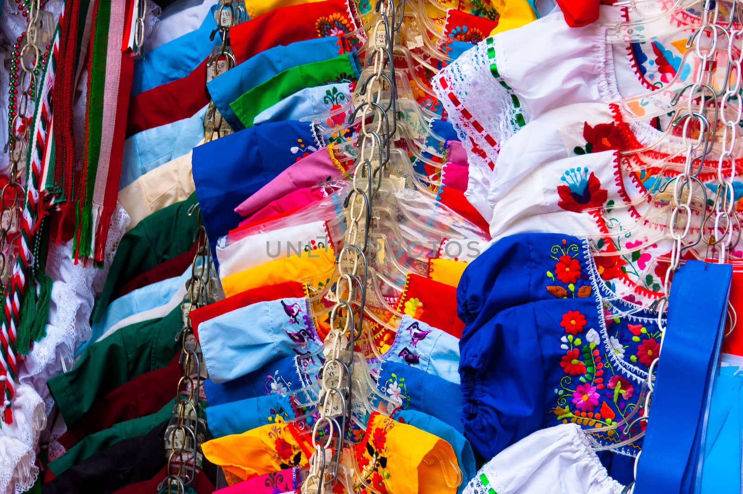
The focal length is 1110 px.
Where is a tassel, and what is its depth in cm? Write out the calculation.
Pixel: (26, 321)
Endpoints: (21, 354), (32, 283)
Apparent span = sqrt((32 - 21)**2 + (354 - 283)**2) = 72 px
True span ~ 9.0 cm
Distance = focal length * true span / apparent span = 1110 * 9.0 / 72 = 138.8 cm
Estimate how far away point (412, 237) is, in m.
1.23
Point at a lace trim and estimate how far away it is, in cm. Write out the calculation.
Pixel: (480, 103)
Endpoints: (468, 50), (492, 169)
Apparent span = sqrt((492 - 468)**2 + (169 - 50)**2) = 121 px
True span ~ 12.7 cm
Distance = focal length * true span / apparent span = 1110 * 12.7 / 121 = 116.5 cm
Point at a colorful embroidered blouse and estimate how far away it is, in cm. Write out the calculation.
Pixel: (546, 342)
Endpoints: (515, 236), (602, 443)
Apparent span = sqrt((602 - 515)**2 + (443 - 236)**2) = 225 px
True span ~ 21.5 cm
Distance = focal length * true span / apparent span = 1110 * 21.5 / 225 = 106.1 cm
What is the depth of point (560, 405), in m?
1.06
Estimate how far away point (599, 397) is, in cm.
105.4
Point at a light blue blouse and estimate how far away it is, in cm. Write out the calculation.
Pixel: (266, 70)
Endpoints: (212, 99), (334, 36)
Apparent span = sqrt((334 - 212)**2 + (99 - 36)**2) = 137 px
True span ~ 16.2 cm
Distance = focal length * true span / apparent span = 1110 * 16.2 / 137 = 131.3 cm
